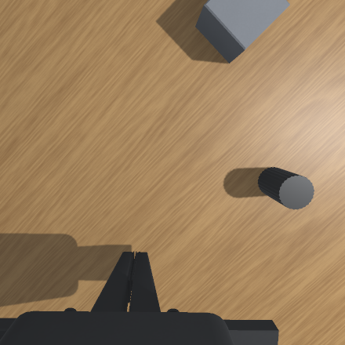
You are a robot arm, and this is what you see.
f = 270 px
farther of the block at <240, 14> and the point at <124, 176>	point at <124, 176>
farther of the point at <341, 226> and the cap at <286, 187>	point at <341, 226>
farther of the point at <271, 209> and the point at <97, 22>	point at <271, 209>
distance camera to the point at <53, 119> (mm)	148
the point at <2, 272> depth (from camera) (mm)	162
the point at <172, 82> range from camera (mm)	149
